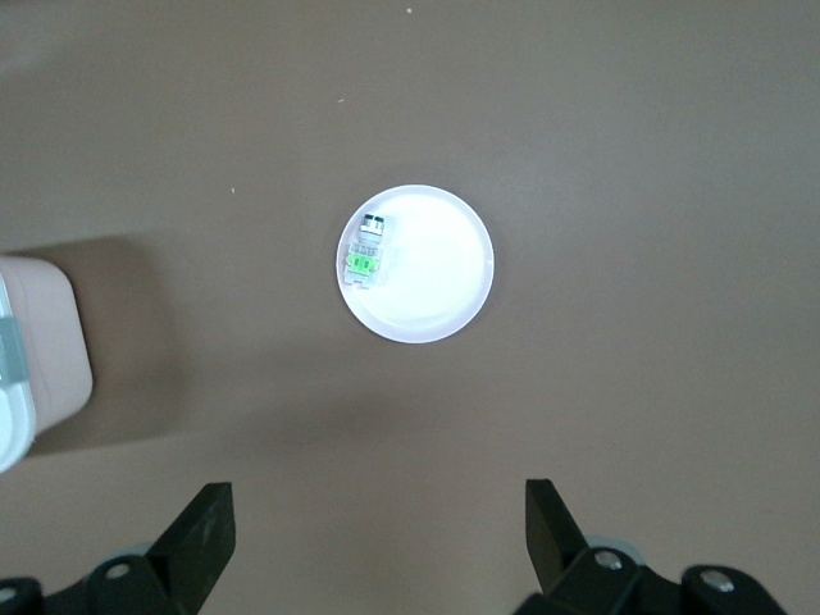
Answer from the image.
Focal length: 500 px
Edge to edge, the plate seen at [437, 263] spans 7.3 inches.
